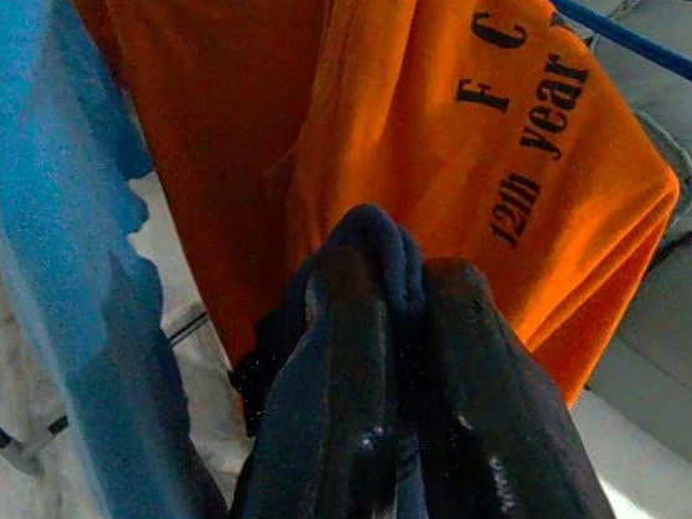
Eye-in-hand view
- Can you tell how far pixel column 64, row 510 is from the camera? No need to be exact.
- about 29in
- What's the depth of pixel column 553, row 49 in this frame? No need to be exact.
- about 9in
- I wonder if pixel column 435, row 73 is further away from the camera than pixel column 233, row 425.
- no
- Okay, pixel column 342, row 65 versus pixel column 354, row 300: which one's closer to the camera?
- pixel column 354, row 300
